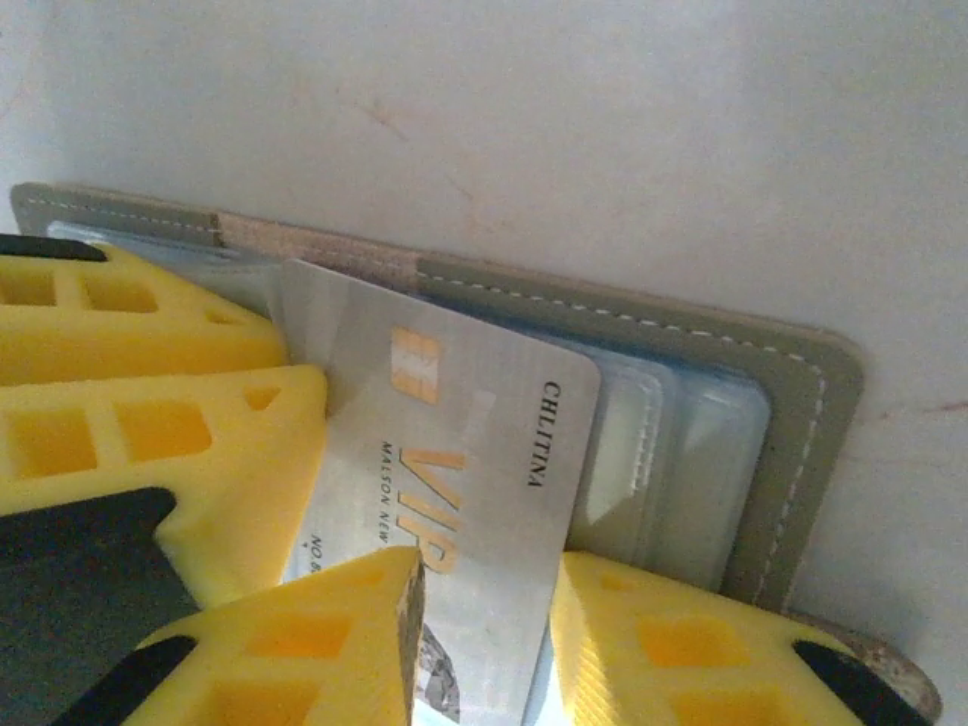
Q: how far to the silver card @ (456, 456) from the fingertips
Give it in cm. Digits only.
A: 2.0
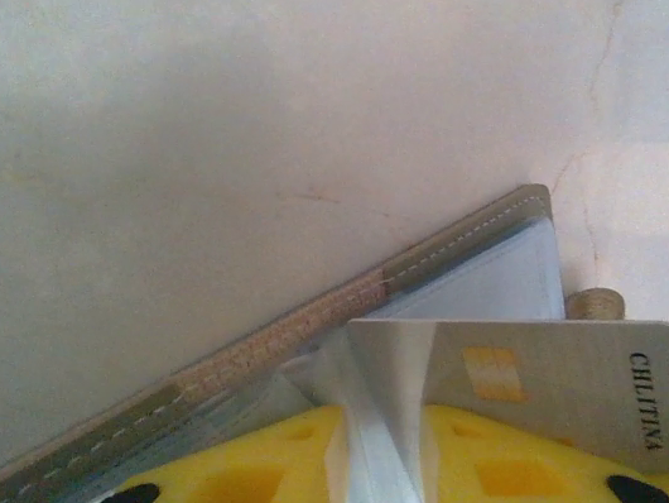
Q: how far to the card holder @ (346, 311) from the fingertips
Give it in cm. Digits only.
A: 2.3
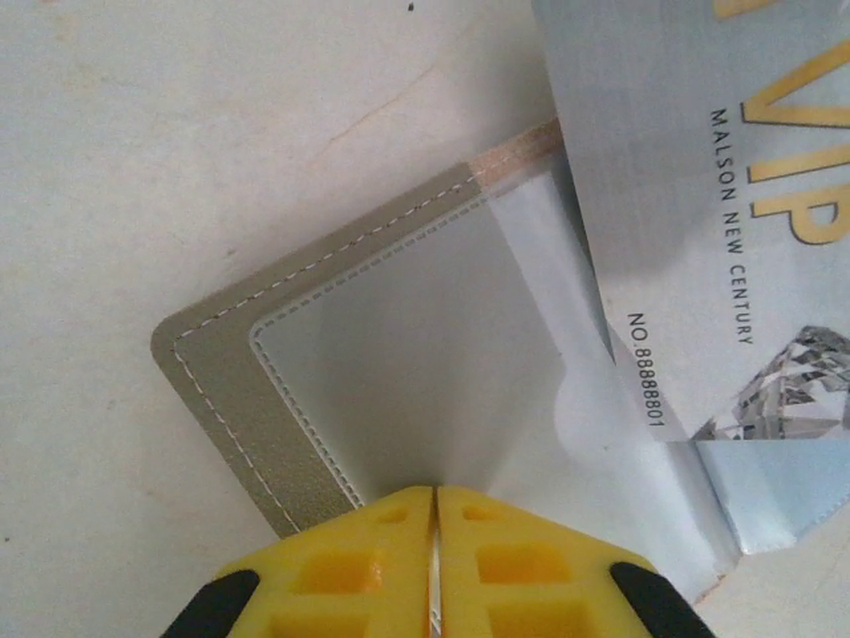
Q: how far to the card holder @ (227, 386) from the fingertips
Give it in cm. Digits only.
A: 4.3
